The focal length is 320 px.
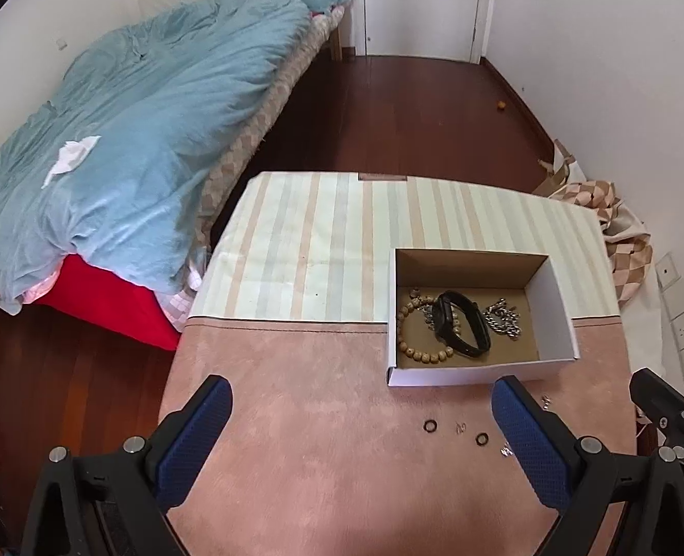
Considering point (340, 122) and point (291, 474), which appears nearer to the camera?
point (291, 474)

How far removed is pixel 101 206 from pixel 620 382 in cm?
70.2

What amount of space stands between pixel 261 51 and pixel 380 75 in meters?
1.38

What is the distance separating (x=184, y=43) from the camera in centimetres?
95.7

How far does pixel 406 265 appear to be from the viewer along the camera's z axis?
32.3cm

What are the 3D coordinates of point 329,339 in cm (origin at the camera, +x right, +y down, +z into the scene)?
(-1.4, 6.5, 33.5)

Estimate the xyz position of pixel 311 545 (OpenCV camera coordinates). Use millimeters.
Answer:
(-33, 251, 218)

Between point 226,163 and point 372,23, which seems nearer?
point 226,163

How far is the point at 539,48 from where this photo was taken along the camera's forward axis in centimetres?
102.8

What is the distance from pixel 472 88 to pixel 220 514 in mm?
2171

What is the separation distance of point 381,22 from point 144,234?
7.416ft

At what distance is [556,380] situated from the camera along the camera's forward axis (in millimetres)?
282

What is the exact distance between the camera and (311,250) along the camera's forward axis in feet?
1.31

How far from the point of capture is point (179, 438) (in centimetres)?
7.0

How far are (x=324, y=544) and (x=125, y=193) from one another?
46.0 cm

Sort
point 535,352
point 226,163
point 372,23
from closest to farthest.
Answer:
1. point 535,352
2. point 226,163
3. point 372,23

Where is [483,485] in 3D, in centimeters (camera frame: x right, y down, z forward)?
(13.4, 20.1, 23.6)

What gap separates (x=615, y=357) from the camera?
28.1 centimetres

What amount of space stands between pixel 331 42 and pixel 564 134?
1.64 metres

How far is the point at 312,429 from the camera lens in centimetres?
28.4

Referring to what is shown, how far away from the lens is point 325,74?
69.20 inches

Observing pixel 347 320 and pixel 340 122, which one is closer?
pixel 347 320

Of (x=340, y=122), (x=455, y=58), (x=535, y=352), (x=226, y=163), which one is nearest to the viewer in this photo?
(x=535, y=352)
